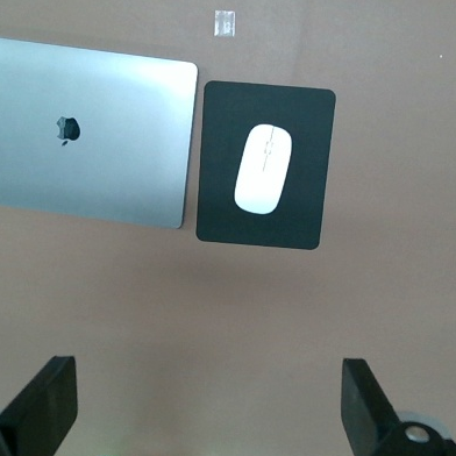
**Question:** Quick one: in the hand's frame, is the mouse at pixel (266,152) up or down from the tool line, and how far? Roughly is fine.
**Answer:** Shift 0.08 m up.

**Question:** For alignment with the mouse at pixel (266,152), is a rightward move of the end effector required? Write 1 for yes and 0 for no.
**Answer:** 1

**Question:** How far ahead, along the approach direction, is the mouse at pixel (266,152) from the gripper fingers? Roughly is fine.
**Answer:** 0.41 m more.

